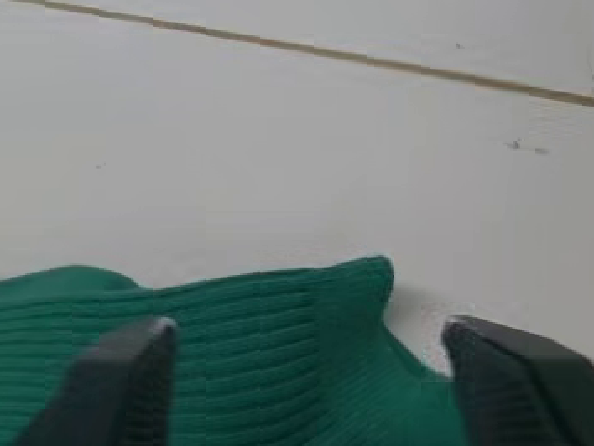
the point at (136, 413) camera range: 7.2 cm
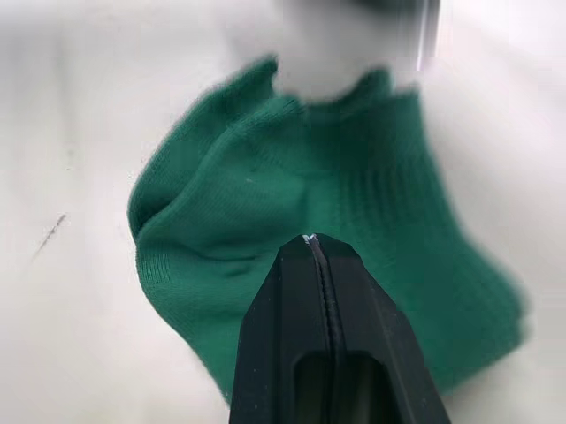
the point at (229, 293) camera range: 9.9 cm
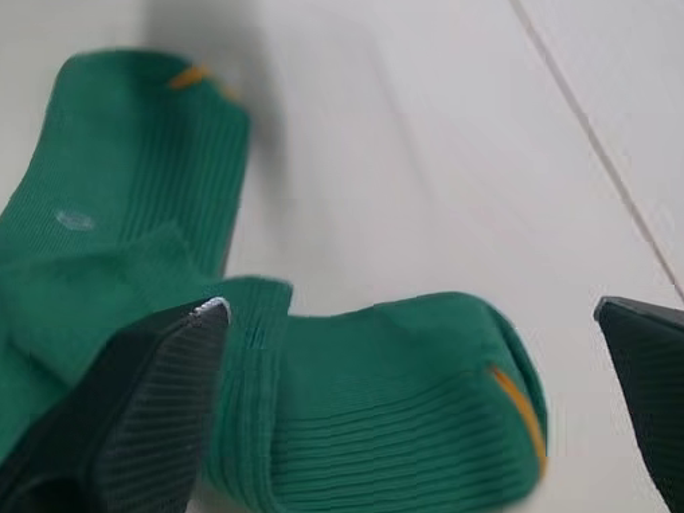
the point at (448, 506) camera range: 14.8 cm
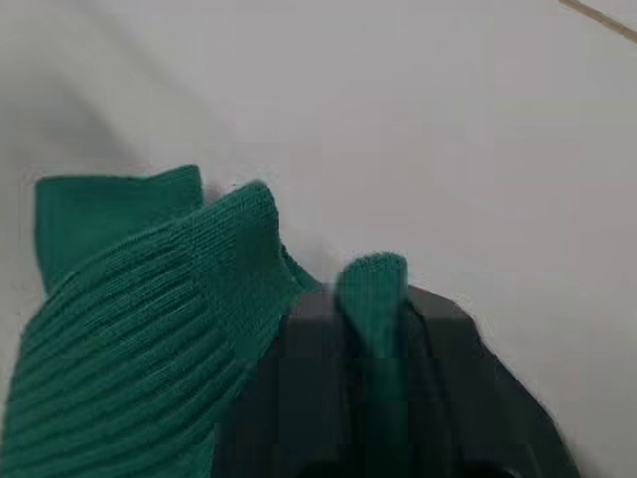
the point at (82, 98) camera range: 19.8 cm
